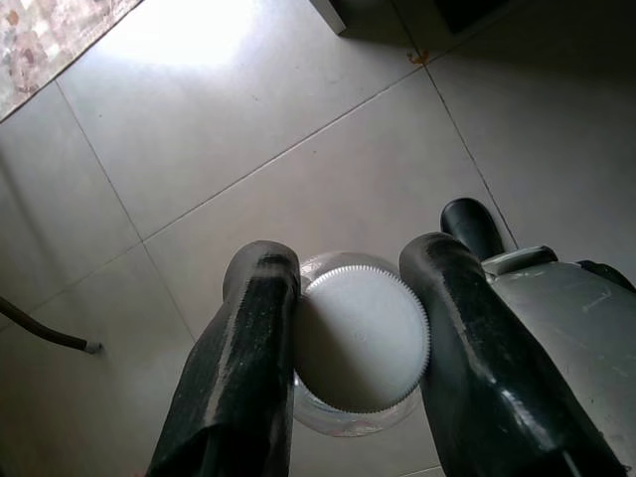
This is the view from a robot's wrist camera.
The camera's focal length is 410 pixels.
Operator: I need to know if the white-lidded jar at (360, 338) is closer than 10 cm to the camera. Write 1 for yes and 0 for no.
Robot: 1
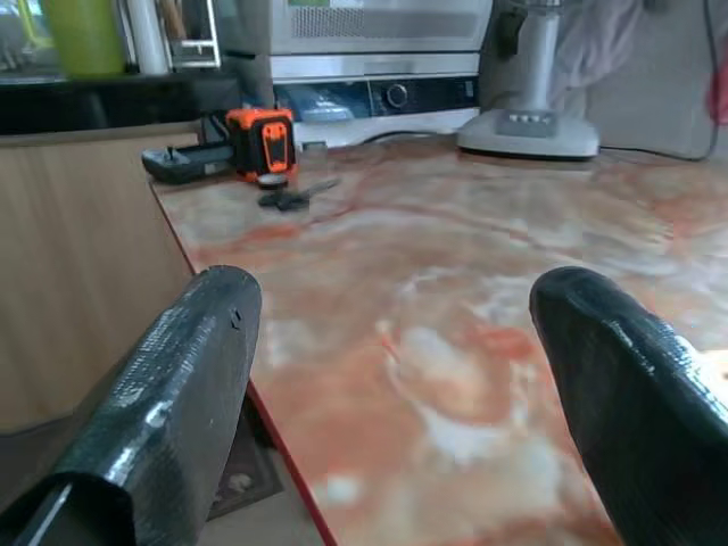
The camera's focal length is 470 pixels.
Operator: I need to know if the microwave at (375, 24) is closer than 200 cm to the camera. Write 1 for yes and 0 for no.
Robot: 1
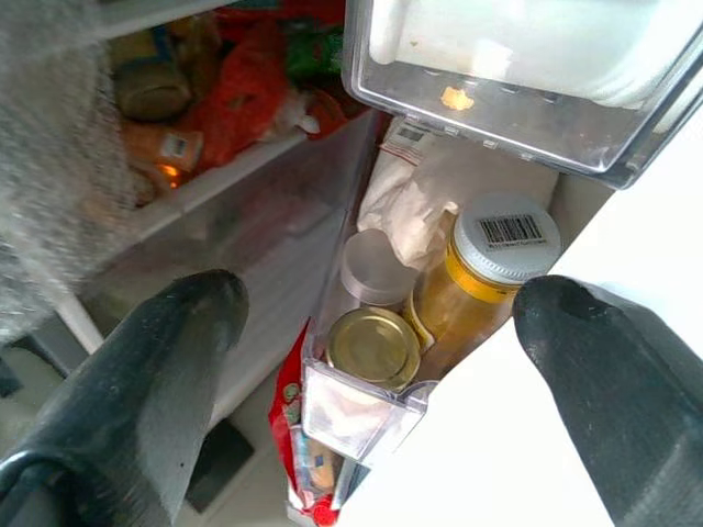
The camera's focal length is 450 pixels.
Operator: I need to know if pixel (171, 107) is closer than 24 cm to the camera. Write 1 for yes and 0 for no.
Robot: 0
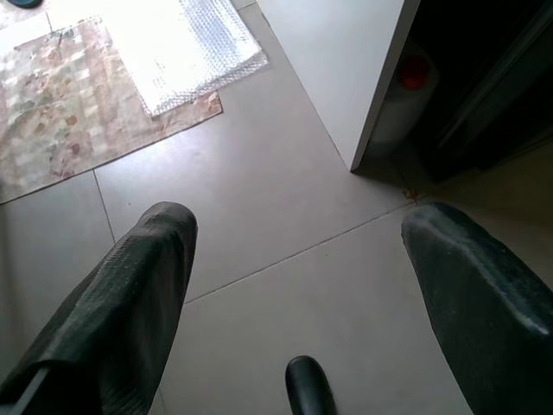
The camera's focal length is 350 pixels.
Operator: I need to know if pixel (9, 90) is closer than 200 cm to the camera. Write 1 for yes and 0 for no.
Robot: 1
